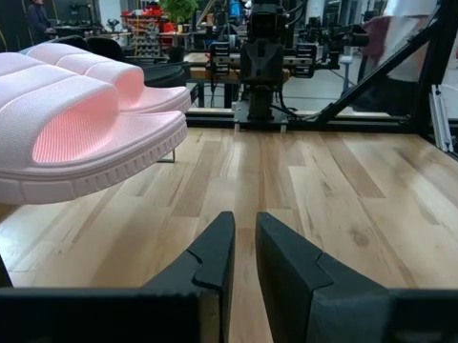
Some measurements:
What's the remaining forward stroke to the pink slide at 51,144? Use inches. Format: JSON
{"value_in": 2.2}
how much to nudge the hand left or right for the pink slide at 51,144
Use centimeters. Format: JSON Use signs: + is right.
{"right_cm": -9.7}
